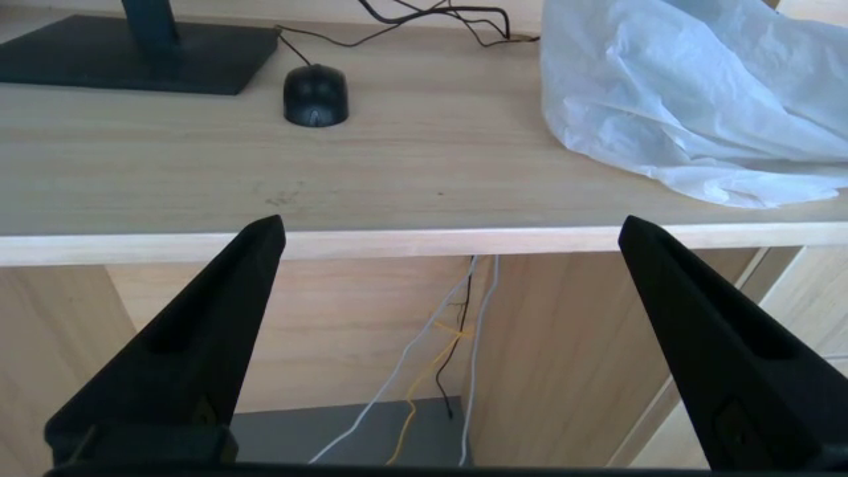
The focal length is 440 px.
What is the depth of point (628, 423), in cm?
46.7
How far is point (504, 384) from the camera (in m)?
0.83
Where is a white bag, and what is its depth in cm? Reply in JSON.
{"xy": [696, 85], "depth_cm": 25.9}
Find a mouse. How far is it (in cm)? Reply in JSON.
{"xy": [316, 84], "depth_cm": 32.9}
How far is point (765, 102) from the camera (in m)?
0.25
